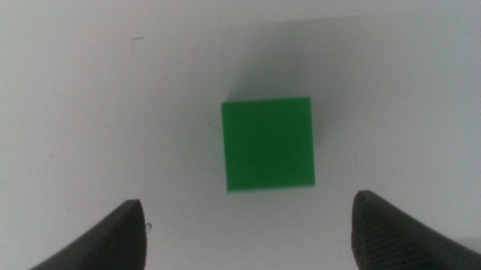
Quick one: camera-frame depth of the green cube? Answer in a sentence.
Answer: The distance from the camera to the green cube is 7.0 inches.
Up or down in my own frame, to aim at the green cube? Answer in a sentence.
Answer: For the fingers to point right at the green cube, the wrist-cam view says move up.
